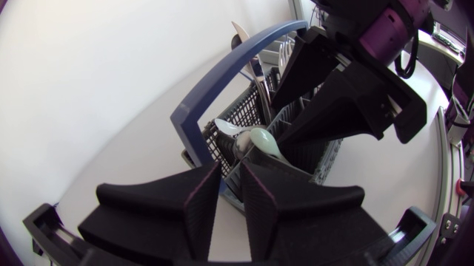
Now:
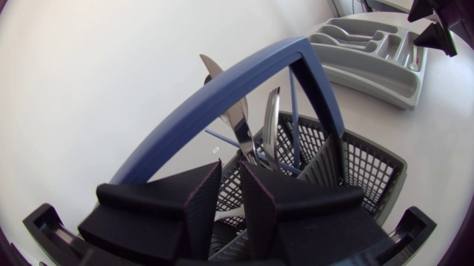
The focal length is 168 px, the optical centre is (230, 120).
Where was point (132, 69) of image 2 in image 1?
[117, 39]
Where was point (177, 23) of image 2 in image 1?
[165, 7]
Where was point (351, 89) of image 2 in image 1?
hidden
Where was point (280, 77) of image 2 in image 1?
hidden
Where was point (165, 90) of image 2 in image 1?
[142, 65]
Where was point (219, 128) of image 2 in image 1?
hidden
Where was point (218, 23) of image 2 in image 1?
[199, 15]
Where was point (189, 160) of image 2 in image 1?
[168, 126]
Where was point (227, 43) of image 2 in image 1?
[201, 33]
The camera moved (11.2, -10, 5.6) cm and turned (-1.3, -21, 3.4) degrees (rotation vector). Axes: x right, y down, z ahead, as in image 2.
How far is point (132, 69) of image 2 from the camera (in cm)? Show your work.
Same point in image 1: (117, 39)
Lens distortion: too large to triangulate
Depth by eye ≈ 50.6 cm
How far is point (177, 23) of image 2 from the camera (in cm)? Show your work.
Same point in image 1: (165, 7)
Lens distortion: too large to triangulate
Depth by eye ≈ 51.7 cm
